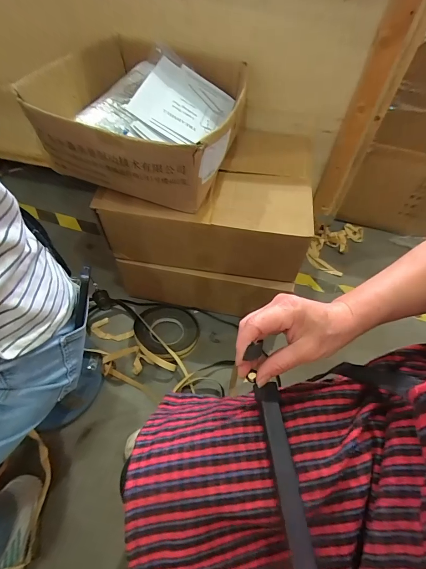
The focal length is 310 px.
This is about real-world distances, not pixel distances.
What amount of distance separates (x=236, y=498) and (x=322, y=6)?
791 mm

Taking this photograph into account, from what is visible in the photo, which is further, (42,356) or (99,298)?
(99,298)

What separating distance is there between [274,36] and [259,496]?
0.868 metres

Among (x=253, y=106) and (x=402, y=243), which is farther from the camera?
(x=402, y=243)

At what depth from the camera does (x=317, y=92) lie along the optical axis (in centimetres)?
88.9

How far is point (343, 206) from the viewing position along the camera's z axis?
0.985 m

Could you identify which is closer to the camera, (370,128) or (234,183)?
(234,183)

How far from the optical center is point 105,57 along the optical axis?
0.692 metres

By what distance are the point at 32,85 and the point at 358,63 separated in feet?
2.567

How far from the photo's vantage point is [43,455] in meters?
0.652

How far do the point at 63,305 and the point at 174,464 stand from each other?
22.4 centimetres

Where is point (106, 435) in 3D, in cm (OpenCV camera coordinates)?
(-23.5, 33.2, 69.6)

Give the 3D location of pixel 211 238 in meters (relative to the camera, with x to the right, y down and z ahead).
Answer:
(-0.003, -0.098, 0.645)

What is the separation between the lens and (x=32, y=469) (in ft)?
2.088

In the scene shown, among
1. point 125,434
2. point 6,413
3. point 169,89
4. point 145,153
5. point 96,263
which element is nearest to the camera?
point 6,413

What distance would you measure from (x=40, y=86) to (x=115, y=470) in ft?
2.564

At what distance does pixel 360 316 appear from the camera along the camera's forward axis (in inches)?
11.67

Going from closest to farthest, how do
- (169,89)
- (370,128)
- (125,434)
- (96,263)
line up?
1. (169,89)
2. (125,434)
3. (370,128)
4. (96,263)

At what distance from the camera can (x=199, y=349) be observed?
2.632 ft

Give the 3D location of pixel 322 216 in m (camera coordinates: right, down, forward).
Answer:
(0.350, -0.220, 0.982)

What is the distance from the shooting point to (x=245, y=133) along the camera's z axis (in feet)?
2.610

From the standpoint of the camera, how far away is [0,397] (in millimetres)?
336

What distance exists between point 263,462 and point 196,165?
44.6 centimetres
